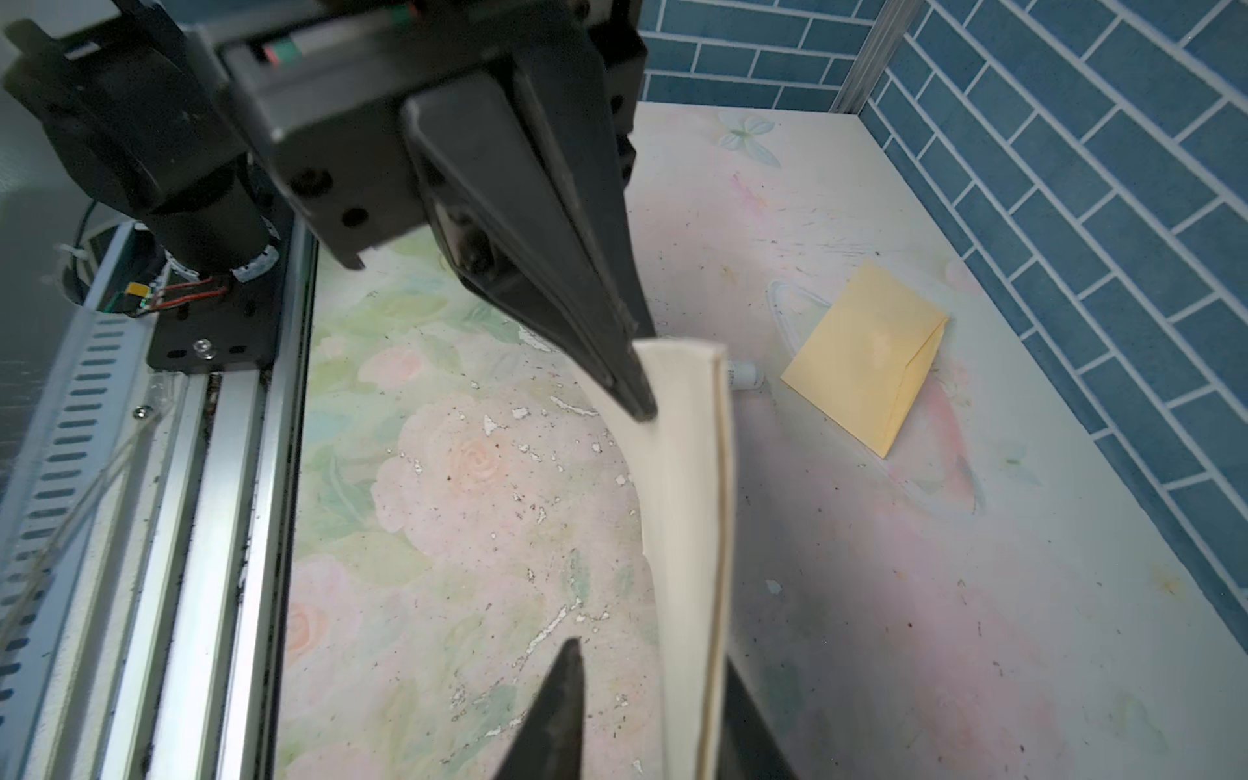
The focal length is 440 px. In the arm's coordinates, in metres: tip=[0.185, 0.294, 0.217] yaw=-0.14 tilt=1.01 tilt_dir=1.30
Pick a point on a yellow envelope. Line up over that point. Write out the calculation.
Yellow envelope: at (860, 366)
Spot straight below the gripper: (560, 678)
Gap right in the picture ≈ 0.274 m
Gap up in the picture ≈ 0.249 m
Picture right, in the arm's axes = (cos(yaw), sin(yaw)) = (cos(-0.14), sin(-0.14)) = (0.990, -0.140)
Picture up, in the arm's axes = (-sin(yaw), cos(yaw)) = (0.140, 0.990)
Move = gap right · picture right + gap up · picture up = 0.274 · (0.990, -0.140) + 0.249 · (0.140, 0.990) = (0.306, 0.208) m
Goal = tip + move = (0.185, 0.294) + (0.306, 0.208) = (0.491, 0.502) m
Distance to move = √(0.306² + 0.208²) = 0.370 m
Lined up already (within 0.02 m)? 0.370 ≥ 0.02, so no
